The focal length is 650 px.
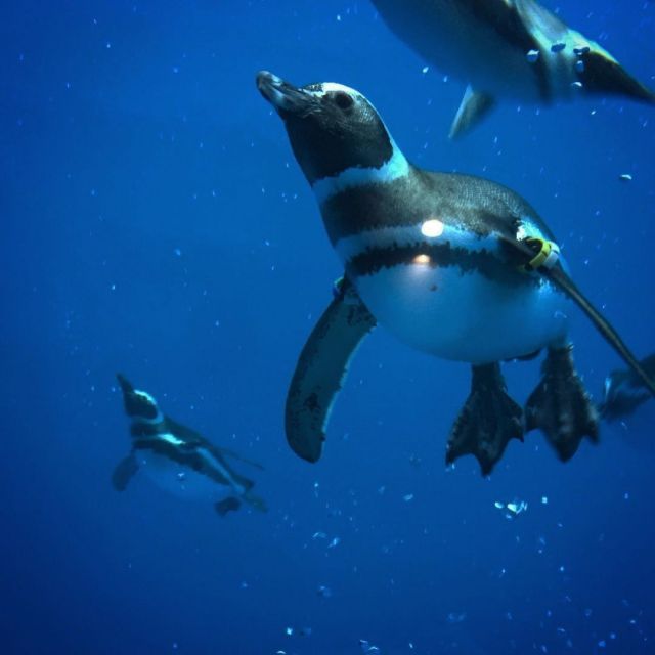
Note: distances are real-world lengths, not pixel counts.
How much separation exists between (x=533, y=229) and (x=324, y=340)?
1.15 metres

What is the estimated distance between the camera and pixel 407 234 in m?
2.30

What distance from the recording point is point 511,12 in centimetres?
327

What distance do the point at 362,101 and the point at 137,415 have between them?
7.78 meters

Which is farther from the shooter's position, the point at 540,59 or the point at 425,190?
the point at 540,59

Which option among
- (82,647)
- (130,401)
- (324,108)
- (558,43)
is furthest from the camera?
(82,647)

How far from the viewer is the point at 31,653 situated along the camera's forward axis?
18.3m

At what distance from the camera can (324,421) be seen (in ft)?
10.7

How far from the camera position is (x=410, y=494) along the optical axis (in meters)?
24.1

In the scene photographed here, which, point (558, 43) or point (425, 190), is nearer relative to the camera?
point (425, 190)

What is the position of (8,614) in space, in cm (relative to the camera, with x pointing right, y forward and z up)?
(-952, 1941, -857)

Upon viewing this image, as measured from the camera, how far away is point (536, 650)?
60.8 feet

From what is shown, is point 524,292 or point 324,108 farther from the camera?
point 524,292

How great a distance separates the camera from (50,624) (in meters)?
19.8

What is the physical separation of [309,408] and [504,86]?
2.18 metres

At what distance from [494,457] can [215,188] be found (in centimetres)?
1504

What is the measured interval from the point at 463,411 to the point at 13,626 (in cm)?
2039

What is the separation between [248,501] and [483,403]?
23.4ft

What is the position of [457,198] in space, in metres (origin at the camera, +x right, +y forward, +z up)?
(0.49, 2.45, 0.49)

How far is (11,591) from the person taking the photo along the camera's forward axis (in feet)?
67.2

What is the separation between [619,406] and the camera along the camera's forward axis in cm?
623

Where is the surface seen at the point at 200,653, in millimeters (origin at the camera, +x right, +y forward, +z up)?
(-3701, 18875, -9467)

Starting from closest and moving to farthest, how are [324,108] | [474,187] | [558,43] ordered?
[324,108], [474,187], [558,43]
